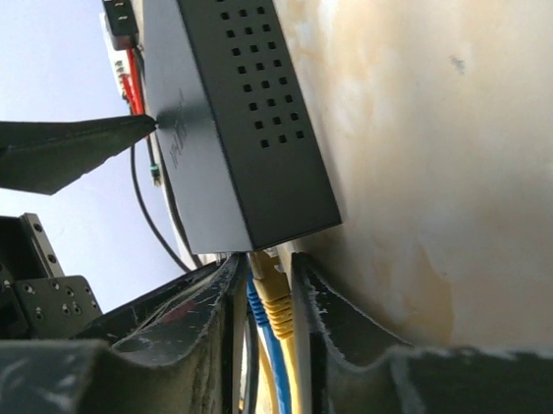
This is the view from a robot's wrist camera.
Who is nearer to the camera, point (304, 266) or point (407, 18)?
Point (407, 18).

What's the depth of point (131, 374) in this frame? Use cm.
4.3 centimetres.

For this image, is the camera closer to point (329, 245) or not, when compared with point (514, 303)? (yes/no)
No.

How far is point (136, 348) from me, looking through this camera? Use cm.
7.0 centimetres.

